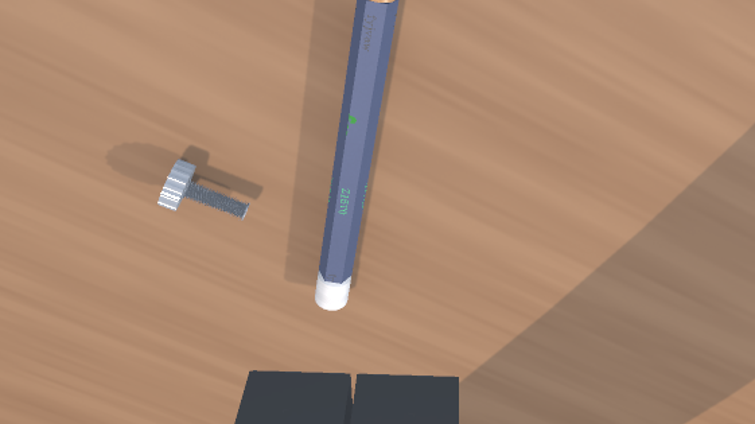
How far must the end effector move forward until its tips are level with point 443,50 (centimetres)? -> 12.2 centimeters ahead.
What forward distance along the tool axis separates the fingertips from the bolt at 185,189 (centimetres)? -> The bolt at 185,189: 11.3 centimeters.
Distance, please: fingertips to the pencil at 357,128. Use centimetres. -> The gap is 11.7 centimeters.
How far would my fingertips travel in a straight line to get to point 355,356 (centimetres)? -> 17.9 centimeters.
